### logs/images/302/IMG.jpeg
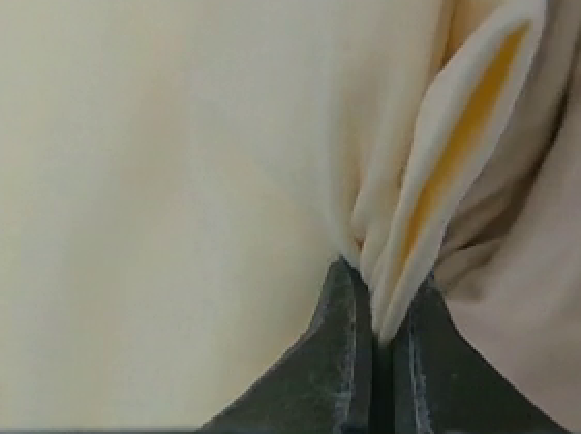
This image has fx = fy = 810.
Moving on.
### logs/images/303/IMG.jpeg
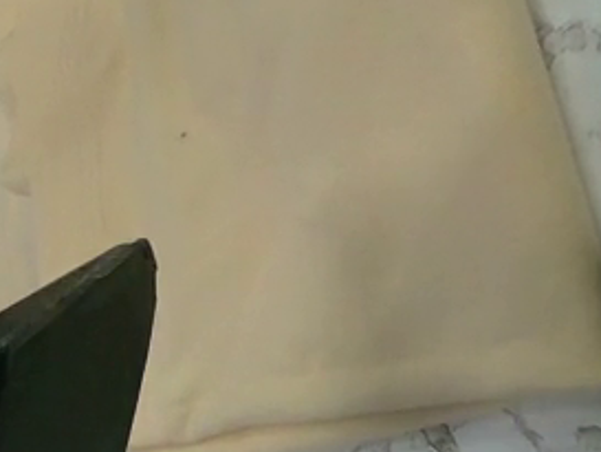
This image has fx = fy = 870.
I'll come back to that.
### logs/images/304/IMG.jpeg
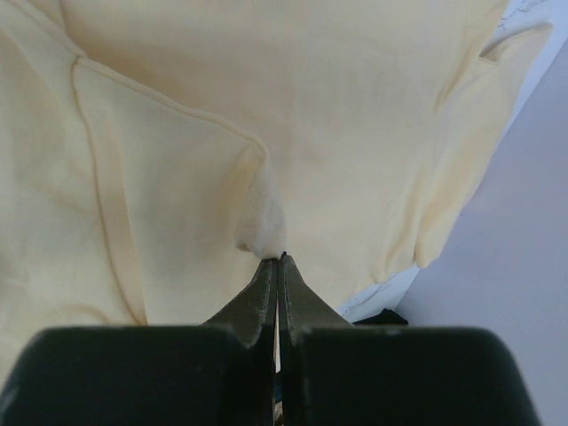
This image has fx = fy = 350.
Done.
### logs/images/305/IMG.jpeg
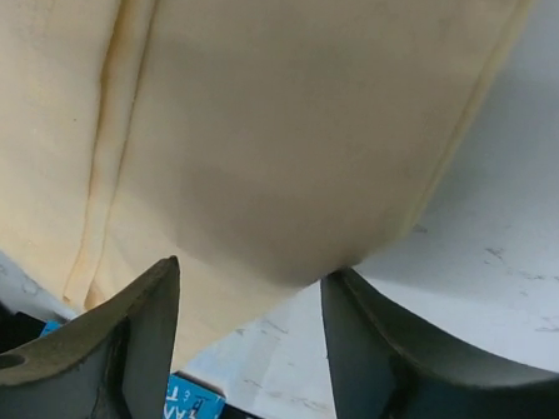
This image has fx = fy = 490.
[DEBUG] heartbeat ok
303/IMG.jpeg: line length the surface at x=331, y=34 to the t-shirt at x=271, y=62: 0.023 metres
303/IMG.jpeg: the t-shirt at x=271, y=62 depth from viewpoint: 0.214 metres
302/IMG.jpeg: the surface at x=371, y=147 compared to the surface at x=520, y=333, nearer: the surface at x=371, y=147
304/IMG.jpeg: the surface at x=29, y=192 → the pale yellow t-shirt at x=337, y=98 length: 0.155 metres
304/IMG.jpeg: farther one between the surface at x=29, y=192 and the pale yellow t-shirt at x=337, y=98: the pale yellow t-shirt at x=337, y=98
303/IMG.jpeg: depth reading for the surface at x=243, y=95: 0.226 metres
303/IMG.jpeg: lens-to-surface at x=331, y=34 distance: 0.196 metres
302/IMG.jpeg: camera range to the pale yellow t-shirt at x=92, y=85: 0.200 metres
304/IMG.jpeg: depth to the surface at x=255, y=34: 0.148 metres
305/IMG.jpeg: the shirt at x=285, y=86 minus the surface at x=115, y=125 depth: -0.028 metres
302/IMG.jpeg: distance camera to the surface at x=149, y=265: 0.194 metres
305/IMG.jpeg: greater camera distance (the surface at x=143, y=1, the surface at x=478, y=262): the surface at x=478, y=262
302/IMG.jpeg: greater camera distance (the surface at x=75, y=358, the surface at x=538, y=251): the surface at x=538, y=251
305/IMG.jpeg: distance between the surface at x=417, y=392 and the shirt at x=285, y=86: 0.064 metres
